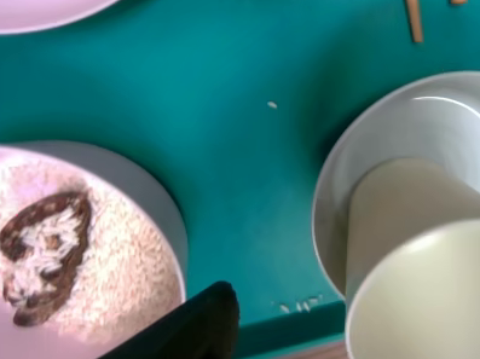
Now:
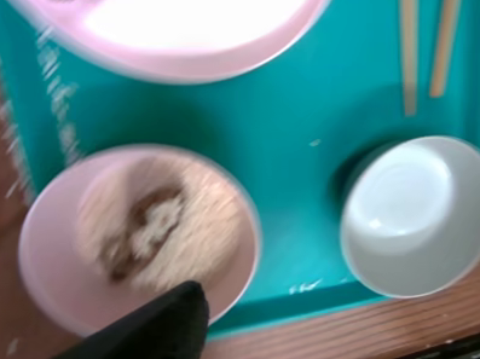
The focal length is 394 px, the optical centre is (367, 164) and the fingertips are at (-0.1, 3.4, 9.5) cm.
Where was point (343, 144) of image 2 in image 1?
[322, 101]
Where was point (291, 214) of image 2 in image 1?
[262, 213]
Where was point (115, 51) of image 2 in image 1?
out of view
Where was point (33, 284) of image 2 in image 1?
out of view
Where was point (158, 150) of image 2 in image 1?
[6, 154]
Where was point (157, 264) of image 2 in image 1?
[79, 296]
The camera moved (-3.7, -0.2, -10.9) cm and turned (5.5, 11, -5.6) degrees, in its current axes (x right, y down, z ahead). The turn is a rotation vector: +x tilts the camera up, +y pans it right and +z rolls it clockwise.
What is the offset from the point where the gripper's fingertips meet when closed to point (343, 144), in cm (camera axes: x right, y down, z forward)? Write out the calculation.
In image 1: (322, 101)
Lens distortion: small
Corrected for the turn = (322, 101) rotated by (-5.5, -11, 5.6) degrees = (249, 130)
Parallax in x = 249 - 343 = -94 px
Pixels from centre = 249 - 367 = -118 px
Depth = (focal length * move right - pixels from centre * move ahead) / parallax = (394 * (-3.7) - (-118) * (-10.9)) / (-94) = (-1457.8 - 1286.2) / (-94) = -2744 / (-94) = 29.2 cm
Right of the camera = (x - centre x) * depth / focal length = (343 - 367) * 29.2 / 394 = -1.8 cm
Down from the camera = (y - centre y) * depth / focal length = (144 - 164) * 29.2 / 394 = -1.5 cm
Offset = (right, down, depth) - fingertips = (-1.8, -1.5, 29.2) - (-0.1, 3.4, 9.5) = (-1.7, -4.9, 19.7) cm
Between the fingers? no
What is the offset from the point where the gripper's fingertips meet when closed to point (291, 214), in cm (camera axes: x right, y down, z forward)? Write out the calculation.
In image 1: (262, 213)
Lens distortion: small
Corrected for the turn = (262, 213) rotated by (-5.5, -11, 5.6) degrees = (166, 242)
Parallax in x = 166 - 291 = -125 px
Pixels from centre = 166 - 367 = -201 px
Depth = (focal length * move right - pixels from centre * move ahead) / parallax = (394 * (-3.7) - (-201) * (-10.9)) / (-125) = (-1457.8 - 2190.9) / (-125) = -3648.7 / (-125) = 29.2 cm
Right of the camera = (x - centre x) * depth / focal length = (291 - 367) * 29.2 / 394 = -5.6 cm
Down from the camera = (y - centre y) * depth / focal length = (214 - 164) * 29.2 / 394 = 3.7 cm
Offset = (right, down, depth) - fingertips = (-5.6, 3.7, 29.2) - (-0.1, 3.4, 9.5) = (-5.5, 0.3, 19.7) cm
Between the fingers? no
